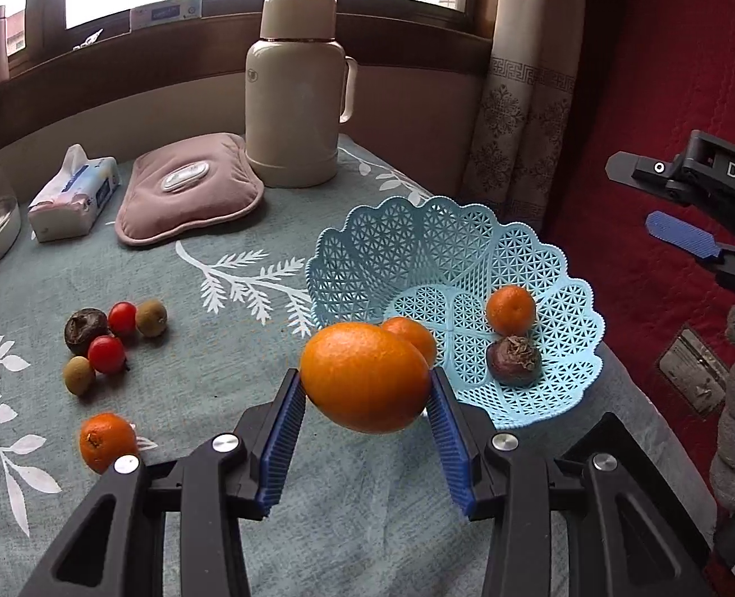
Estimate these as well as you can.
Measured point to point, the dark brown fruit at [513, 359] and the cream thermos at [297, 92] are 347 mm apart.
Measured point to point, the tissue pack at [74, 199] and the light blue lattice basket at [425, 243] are 397 mm apart.
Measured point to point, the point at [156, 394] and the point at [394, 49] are 765 mm apart.
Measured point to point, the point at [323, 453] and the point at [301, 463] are 15 mm apart.
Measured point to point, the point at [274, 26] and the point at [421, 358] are 384 mm apart.
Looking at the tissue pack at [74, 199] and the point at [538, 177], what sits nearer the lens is the tissue pack at [74, 199].
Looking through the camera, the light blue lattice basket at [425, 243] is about 308 mm away.
